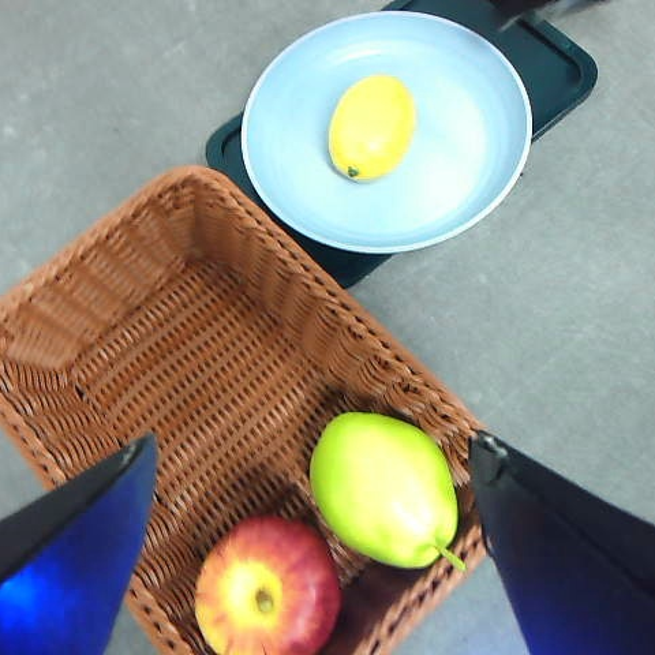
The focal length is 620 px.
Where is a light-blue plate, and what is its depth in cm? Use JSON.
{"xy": [460, 167], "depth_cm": 44.9}
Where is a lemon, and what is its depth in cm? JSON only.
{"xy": [373, 123], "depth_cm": 42.5}
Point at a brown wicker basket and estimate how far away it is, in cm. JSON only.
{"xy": [184, 324], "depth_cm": 42.4}
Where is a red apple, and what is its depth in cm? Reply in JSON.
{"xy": [266, 590], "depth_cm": 30.4}
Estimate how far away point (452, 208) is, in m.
0.436
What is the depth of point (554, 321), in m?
0.410
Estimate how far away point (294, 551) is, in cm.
30.8
